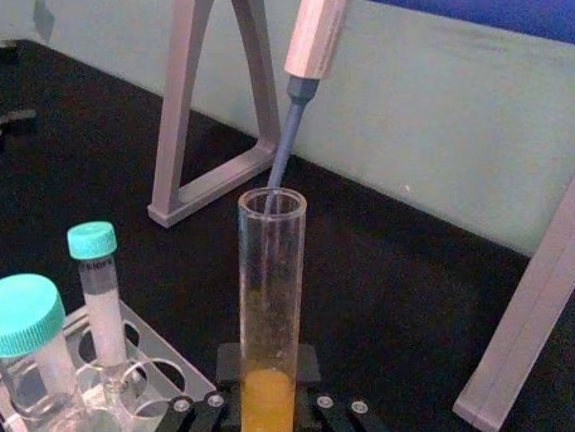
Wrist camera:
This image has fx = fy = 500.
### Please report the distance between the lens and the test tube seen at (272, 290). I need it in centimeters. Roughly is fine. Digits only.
13

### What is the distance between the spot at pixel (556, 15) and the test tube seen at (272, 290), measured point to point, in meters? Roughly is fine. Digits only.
0.19

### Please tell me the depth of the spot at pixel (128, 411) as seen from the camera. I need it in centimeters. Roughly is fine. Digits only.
24

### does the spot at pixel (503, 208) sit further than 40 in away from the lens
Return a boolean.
false

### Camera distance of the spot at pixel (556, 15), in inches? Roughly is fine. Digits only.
9

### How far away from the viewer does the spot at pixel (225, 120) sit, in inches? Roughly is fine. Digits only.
23

